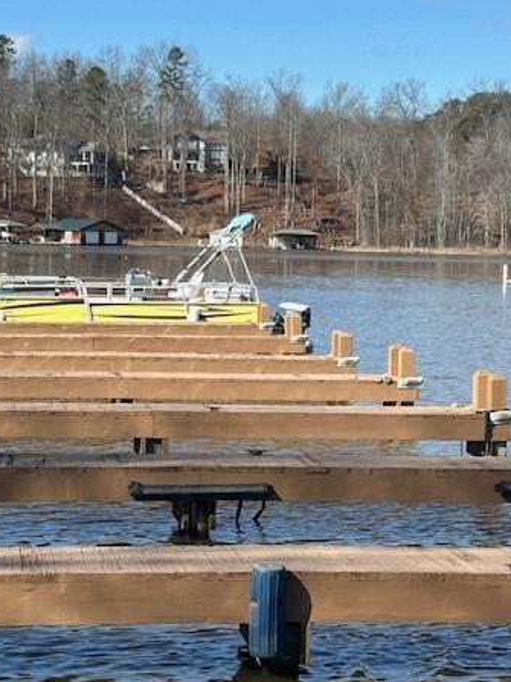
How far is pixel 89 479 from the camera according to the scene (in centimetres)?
994

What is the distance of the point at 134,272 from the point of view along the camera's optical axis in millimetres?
27698

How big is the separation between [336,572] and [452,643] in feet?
6.95

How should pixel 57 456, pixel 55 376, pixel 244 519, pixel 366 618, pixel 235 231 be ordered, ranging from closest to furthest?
pixel 366 618 → pixel 57 456 → pixel 244 519 → pixel 55 376 → pixel 235 231

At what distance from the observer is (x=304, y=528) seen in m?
12.1

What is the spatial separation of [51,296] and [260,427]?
13799mm

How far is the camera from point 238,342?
65.4ft

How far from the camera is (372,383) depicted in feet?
50.4

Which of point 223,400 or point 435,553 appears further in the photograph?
point 223,400

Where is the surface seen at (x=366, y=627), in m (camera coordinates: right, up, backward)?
(0.74, -1.91, -9.27)

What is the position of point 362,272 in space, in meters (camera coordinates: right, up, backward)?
(5.82, 3.74, -75.39)

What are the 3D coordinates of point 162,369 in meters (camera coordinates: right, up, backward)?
(-1.15, -0.36, -17.08)

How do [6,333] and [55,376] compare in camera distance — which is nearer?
[55,376]

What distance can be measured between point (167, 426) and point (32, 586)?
557 centimetres

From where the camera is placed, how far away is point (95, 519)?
12187 mm

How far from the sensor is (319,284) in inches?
2332

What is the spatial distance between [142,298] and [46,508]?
542 inches

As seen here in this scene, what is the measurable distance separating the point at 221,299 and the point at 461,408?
13.8 metres

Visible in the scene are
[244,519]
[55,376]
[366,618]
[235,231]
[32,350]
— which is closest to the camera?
[366,618]

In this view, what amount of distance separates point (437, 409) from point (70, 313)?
12.5 metres

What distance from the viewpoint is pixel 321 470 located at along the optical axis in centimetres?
1003

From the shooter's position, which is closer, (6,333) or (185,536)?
(185,536)

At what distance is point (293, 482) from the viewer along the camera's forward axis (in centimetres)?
1000
